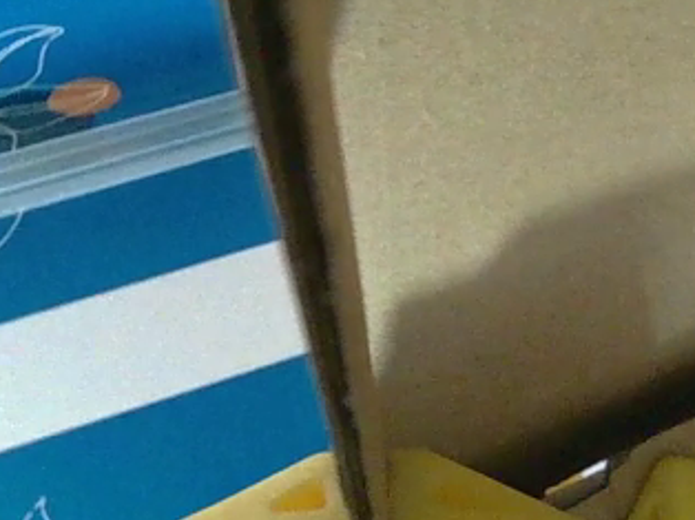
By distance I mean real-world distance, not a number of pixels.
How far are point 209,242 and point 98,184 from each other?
119 mm

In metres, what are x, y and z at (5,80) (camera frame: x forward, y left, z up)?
(0.682, 0.269, 0.142)

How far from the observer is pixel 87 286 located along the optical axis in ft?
2.60

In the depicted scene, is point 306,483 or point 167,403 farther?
point 167,403

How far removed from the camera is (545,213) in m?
0.10

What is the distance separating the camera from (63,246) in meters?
0.80

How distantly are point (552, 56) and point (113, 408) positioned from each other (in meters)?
0.73

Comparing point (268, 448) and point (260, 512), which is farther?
point (268, 448)

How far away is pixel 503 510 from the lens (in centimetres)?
7.9

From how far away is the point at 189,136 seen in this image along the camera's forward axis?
2.684 ft

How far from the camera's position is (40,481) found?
29.39 inches

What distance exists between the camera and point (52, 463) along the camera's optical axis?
2.462 ft

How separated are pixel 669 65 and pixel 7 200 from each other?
79.4cm

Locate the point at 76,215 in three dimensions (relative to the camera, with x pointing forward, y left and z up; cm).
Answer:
(81.0, 25.0, 4.2)

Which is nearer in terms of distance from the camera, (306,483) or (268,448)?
(306,483)

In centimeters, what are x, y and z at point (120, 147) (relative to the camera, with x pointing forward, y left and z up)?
(81.0, 21.1, 10.6)

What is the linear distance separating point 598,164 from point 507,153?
0.044 ft

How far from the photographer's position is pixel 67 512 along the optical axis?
0.74m

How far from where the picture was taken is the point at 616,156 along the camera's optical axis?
10.0cm

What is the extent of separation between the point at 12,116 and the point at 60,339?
199 mm
